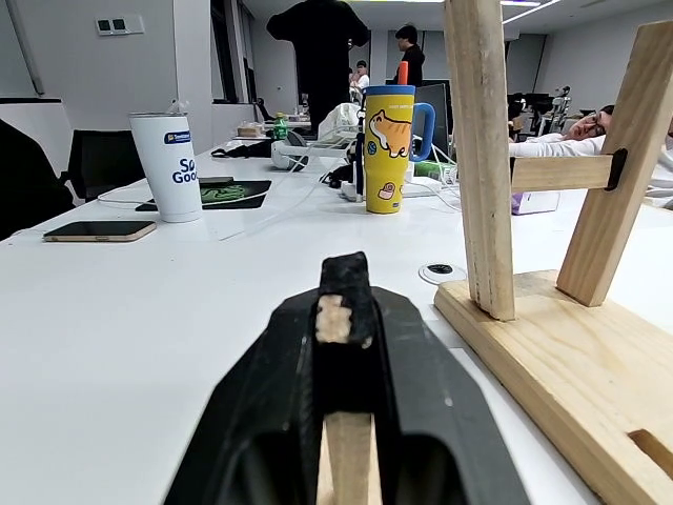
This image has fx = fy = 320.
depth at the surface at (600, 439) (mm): 161
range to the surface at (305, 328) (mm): 70
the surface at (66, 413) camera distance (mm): 204
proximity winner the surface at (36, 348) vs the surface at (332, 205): surface at (36, 348)
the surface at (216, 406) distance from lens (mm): 57
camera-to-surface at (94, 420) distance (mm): 200
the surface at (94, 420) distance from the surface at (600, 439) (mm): 291
